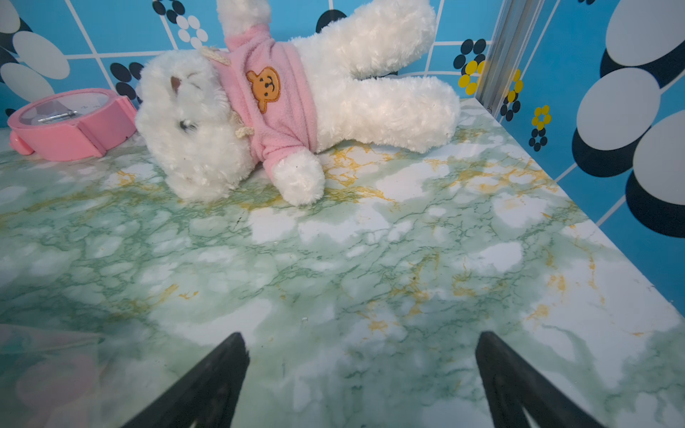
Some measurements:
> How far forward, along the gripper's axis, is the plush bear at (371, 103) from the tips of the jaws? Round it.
About 0.21 m
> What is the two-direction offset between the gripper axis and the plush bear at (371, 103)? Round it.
0.01 m right; 0.07 m up
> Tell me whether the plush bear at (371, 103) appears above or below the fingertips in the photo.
Above
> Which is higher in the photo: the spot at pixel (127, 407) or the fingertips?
The fingertips
